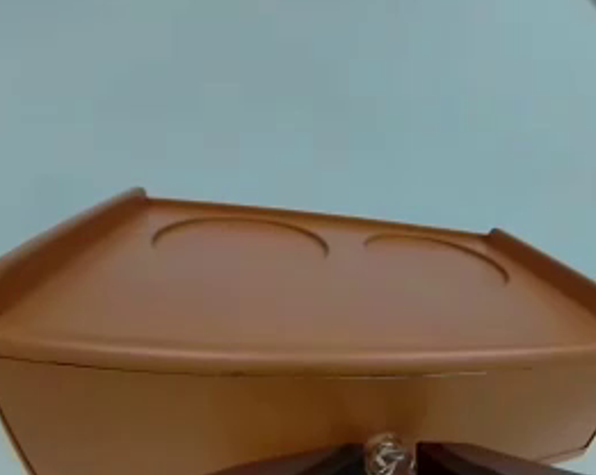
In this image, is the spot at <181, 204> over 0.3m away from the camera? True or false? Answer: False.
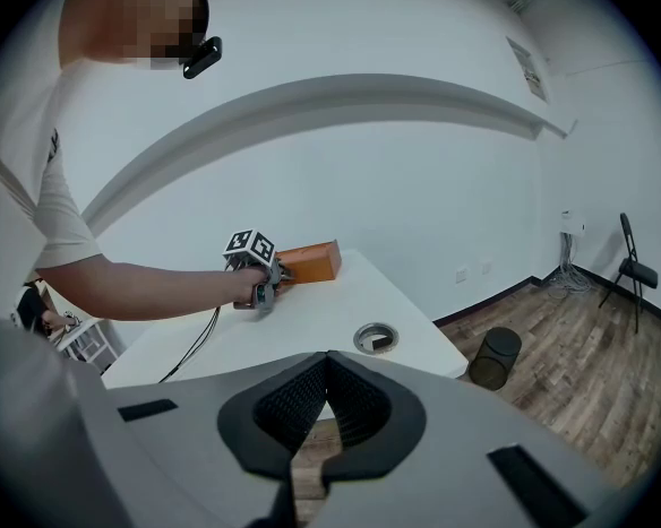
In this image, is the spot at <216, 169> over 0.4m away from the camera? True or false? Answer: True.
